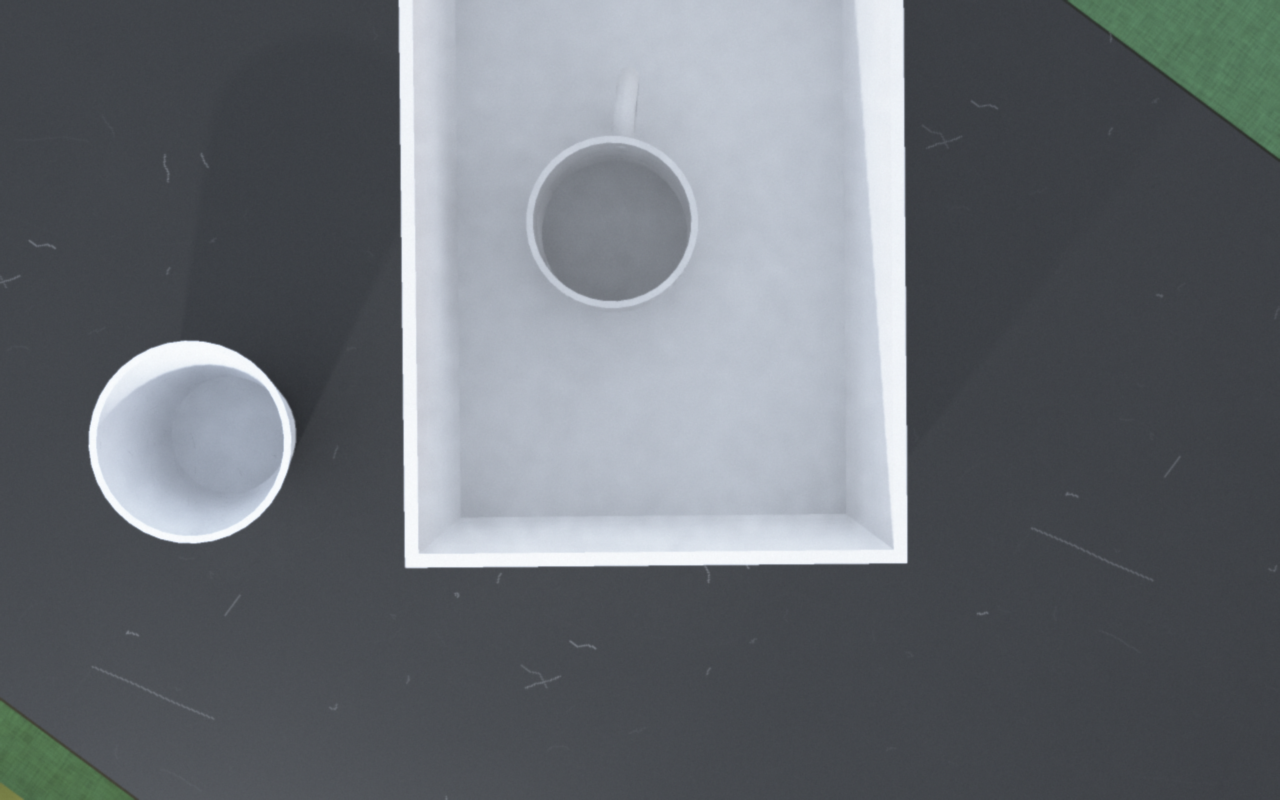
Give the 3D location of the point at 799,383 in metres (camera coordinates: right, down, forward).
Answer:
(0.078, -0.008, 1.143)

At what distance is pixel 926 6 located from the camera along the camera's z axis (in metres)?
1.142

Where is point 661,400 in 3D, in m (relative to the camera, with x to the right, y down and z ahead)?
(0.011, 0.000, 1.143)

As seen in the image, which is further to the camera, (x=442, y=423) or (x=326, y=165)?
(x=326, y=165)

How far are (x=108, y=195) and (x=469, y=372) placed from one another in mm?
198

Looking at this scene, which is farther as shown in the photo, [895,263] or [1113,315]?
[1113,315]

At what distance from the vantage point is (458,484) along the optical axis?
44.56 inches

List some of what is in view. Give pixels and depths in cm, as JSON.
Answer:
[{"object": "cup", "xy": [191, 441], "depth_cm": 114.2}]

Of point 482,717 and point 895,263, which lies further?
point 482,717

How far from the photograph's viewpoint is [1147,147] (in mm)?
1143

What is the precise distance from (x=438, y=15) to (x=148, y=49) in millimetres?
181

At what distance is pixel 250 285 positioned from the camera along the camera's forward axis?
1145 millimetres

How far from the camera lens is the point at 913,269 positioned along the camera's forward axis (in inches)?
45.06

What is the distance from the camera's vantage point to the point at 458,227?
114.1cm

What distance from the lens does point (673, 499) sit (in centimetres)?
114.4

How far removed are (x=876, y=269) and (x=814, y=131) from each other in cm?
17.3

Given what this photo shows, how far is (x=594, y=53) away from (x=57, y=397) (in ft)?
1.030

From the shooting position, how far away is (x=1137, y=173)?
1144 millimetres
